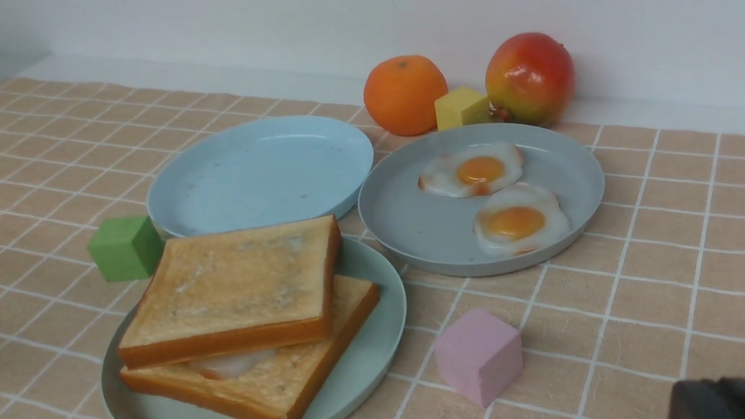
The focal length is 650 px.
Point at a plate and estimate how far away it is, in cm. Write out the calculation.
Location: (420, 222)
Edges: (360, 217), (604, 182)
Size in pixels = √((604 - 360)² + (217 - 182)²) = 246 px
True size ≈ 18.2 cm
Distance from the camera = focal length × true size / size in pixels = 650 × 18.2 / 246 = 48.1 cm
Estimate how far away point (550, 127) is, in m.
0.580
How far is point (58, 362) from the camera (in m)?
0.428
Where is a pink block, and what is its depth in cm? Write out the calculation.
Location: (478, 345)
Edges: (450, 324), (510, 384)
Size in pixels = √((510 - 450)² + (384 - 324)²) = 85 px
True size ≈ 4.8 cm
Distance from the camera = focal length × true size / size in pixels = 650 × 4.8 / 85 = 36.7 cm
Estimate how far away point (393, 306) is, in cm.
41.8
